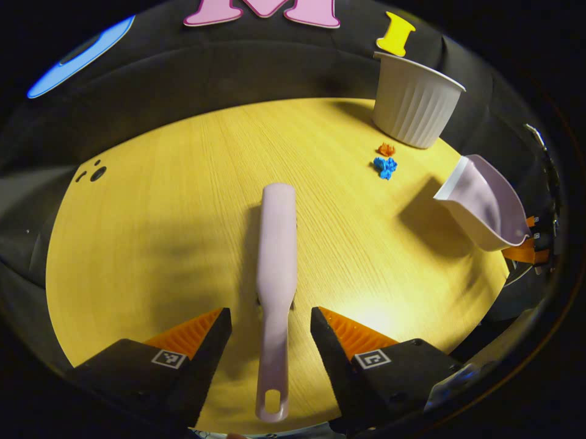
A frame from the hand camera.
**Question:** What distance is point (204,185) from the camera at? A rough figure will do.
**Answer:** Roughly 25 cm from the viewpoint.

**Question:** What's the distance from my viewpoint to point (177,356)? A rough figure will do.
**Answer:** Looks like 5 cm.

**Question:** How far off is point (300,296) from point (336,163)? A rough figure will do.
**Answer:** It comes to 24 cm.

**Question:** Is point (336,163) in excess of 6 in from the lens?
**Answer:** Yes

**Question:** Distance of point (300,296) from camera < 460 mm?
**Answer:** Yes

